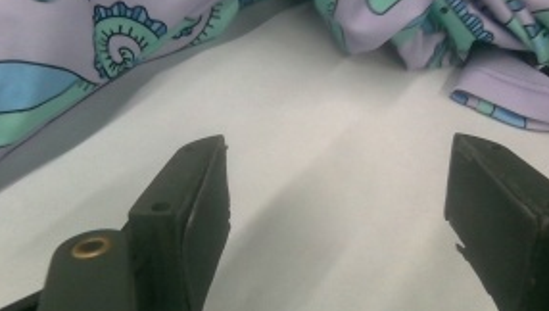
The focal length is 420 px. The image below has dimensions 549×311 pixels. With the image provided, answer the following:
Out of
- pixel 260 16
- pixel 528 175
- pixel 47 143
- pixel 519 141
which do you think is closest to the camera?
pixel 528 175

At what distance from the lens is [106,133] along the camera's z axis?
0.482 feet

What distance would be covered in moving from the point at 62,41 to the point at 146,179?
0.176 ft

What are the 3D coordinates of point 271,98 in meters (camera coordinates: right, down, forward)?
(-0.001, -0.022, 0.163)

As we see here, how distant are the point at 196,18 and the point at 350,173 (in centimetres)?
8.9

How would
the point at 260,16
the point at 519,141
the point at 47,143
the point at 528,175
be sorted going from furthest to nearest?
the point at 260,16 > the point at 519,141 > the point at 47,143 > the point at 528,175

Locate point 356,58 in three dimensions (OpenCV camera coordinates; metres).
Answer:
(0.036, -0.043, 0.181)

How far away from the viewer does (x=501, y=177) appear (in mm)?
77

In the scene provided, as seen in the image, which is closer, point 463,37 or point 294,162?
point 294,162

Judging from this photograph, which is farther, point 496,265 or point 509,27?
point 509,27

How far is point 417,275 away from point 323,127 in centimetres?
6.2

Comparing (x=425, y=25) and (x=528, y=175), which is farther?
(x=425, y=25)

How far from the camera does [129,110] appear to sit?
15.3 cm

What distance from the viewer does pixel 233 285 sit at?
0.403ft

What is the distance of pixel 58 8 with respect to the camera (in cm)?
13.7

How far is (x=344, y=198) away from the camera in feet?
0.46

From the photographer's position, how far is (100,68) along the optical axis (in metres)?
0.15

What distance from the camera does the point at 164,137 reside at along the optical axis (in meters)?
0.15

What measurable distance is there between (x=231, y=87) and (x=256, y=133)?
0.02 metres

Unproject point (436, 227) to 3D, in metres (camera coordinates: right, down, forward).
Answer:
(0.055, 0.024, 0.138)

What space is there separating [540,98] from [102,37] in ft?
0.58

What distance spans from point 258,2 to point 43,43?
3.72 inches

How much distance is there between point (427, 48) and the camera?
177mm
